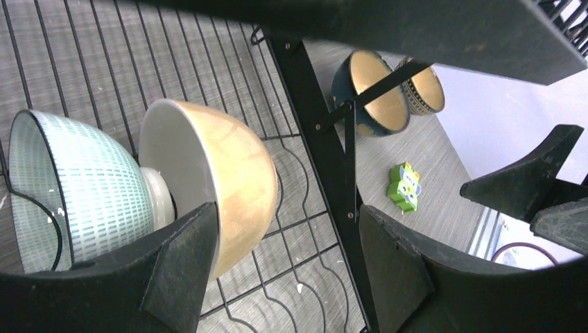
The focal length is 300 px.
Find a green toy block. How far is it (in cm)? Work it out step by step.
Position in the image: (405, 186)
Edge pixels: (400, 210), (408, 163)
Apparent size = sqrt((408 - 400)^2 + (210 - 163)^2) = 48 px
Real size: about 7.5 cm
Distance from the camera = focal length * real size / apparent size = 300 * 7.5 / 48 = 46.9 cm
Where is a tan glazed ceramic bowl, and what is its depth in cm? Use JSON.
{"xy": [231, 183], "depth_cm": 15.1}
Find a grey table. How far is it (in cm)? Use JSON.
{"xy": [437, 156], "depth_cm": 58.5}
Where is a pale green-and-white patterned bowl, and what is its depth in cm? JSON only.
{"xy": [76, 195], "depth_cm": 11.5}
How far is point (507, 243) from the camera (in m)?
0.659
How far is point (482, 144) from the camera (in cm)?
63.1
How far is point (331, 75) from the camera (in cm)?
44.0
